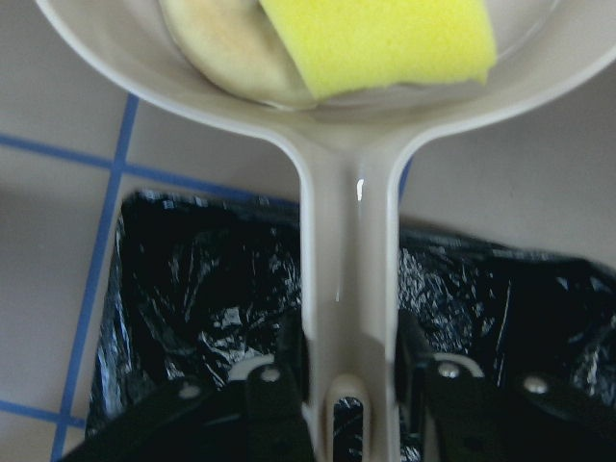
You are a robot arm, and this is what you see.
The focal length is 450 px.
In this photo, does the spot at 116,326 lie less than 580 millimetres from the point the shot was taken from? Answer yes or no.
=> Yes.
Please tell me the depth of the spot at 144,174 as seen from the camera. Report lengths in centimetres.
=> Approx. 38.8 centimetres.
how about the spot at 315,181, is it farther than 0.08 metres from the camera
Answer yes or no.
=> Yes.
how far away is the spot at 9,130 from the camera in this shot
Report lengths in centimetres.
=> Approx. 38.6 centimetres.
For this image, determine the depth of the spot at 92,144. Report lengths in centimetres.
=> Approx. 38.7 centimetres.
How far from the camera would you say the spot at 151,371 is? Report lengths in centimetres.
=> Approx. 37.6 centimetres.
